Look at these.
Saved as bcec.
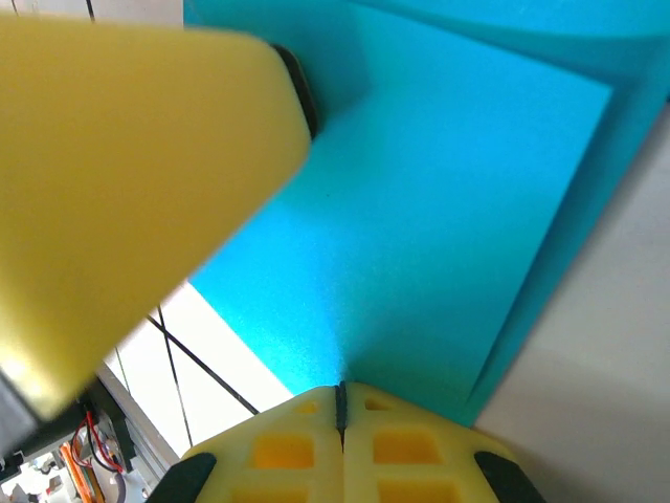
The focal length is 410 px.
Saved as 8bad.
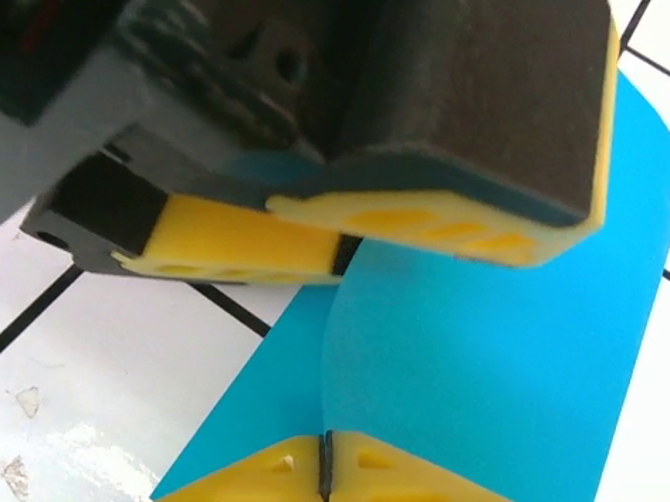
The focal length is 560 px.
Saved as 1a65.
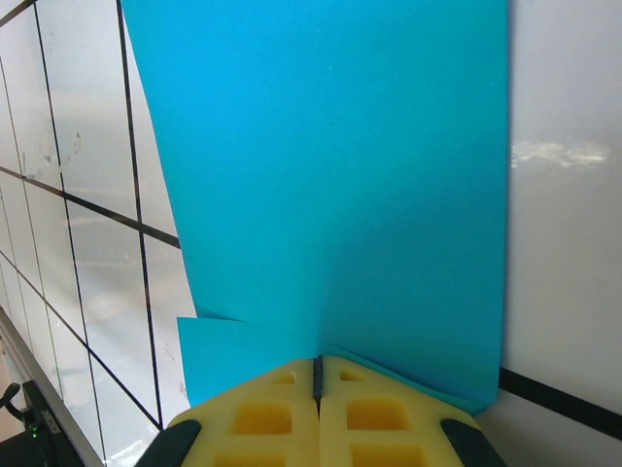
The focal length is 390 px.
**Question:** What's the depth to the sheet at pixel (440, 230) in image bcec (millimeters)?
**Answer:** 63

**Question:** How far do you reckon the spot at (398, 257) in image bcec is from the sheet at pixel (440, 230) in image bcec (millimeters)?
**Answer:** 10

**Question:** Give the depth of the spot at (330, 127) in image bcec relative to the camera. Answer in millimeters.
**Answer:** 72

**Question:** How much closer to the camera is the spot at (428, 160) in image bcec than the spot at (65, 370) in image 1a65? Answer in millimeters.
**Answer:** 248

